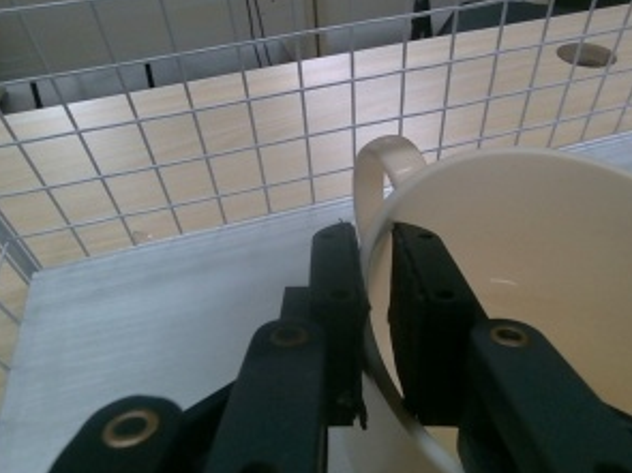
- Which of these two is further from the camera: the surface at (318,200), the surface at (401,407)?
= surface at (318,200)
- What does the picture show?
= A robot gripper has its two black fingers on either side of the rim of a cream-colored mug, with a wire mesh barrier and a wooden surface behind it.
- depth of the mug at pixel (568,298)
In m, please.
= 0.17
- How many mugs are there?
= There is one mug.
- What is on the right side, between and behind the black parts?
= It is a cream-colored mug with a handle.
